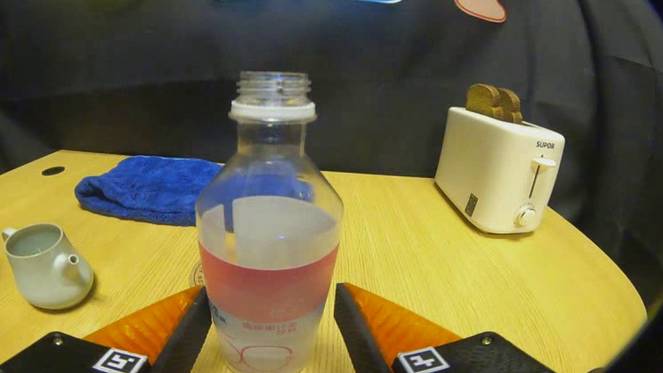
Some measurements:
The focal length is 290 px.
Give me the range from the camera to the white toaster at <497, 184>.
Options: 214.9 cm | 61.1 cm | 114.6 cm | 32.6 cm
32.6 cm

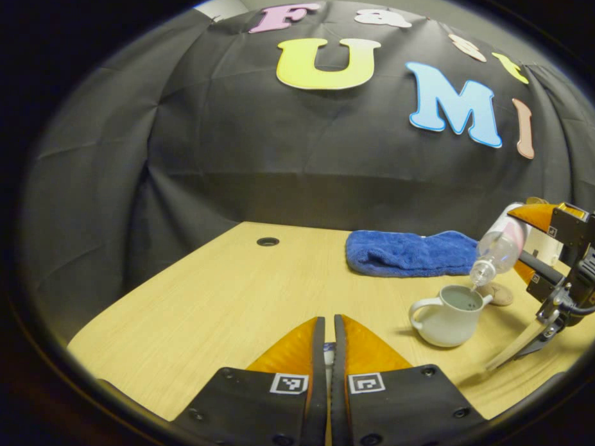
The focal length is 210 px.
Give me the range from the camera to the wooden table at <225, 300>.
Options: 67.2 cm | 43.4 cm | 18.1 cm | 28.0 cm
28.0 cm

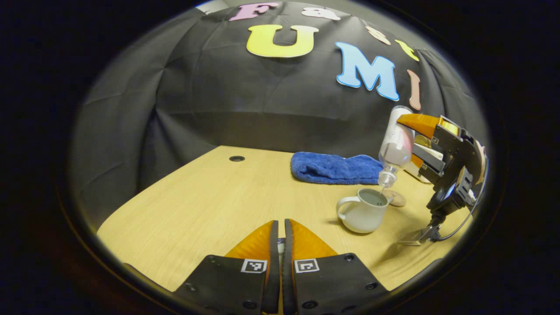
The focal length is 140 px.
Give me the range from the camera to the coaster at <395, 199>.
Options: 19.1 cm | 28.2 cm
28.2 cm

